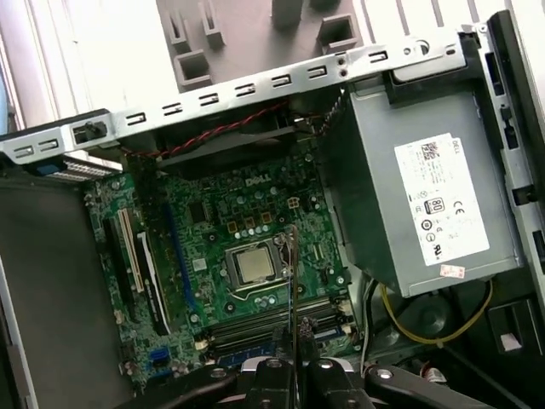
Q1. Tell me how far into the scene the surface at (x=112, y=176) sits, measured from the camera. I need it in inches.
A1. 13.9 in

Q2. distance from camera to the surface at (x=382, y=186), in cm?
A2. 21.2 cm

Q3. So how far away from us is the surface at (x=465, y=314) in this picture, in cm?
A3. 33.7 cm

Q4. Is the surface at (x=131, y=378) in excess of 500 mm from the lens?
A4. nope

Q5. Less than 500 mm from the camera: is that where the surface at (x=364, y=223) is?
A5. yep

